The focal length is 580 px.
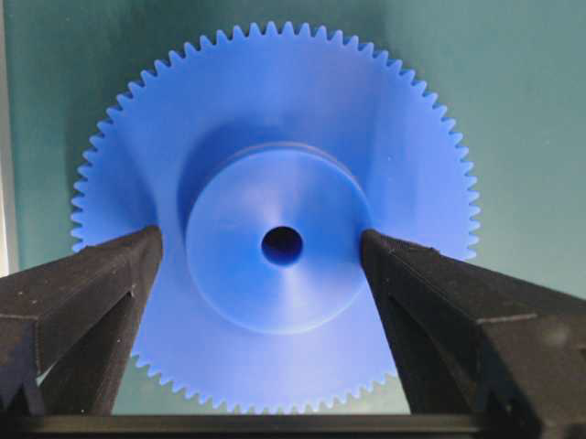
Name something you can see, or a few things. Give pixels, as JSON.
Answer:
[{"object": "large gear", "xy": [275, 109]}]

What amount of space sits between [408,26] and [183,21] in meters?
0.07

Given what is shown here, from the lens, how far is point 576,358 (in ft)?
0.29

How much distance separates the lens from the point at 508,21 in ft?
0.58

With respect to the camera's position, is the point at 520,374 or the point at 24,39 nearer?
the point at 520,374

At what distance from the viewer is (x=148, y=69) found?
171 millimetres

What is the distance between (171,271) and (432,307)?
0.274 ft

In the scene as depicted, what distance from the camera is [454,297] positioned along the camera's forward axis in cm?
10.7

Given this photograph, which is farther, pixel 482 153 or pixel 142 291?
pixel 482 153

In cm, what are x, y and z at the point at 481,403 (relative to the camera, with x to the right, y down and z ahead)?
(3.3, 3.1, 9.6)

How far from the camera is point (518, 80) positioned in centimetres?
18.1

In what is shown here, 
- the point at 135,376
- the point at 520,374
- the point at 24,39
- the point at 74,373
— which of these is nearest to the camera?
the point at 520,374

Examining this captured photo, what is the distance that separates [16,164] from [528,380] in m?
0.14

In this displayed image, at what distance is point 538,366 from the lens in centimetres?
8.9

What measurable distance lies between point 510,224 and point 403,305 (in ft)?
0.23

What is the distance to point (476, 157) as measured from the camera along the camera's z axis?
0.18 m

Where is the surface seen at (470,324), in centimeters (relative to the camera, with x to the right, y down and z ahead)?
(3.2, 1.8, 9.8)

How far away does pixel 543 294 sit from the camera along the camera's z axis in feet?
0.35
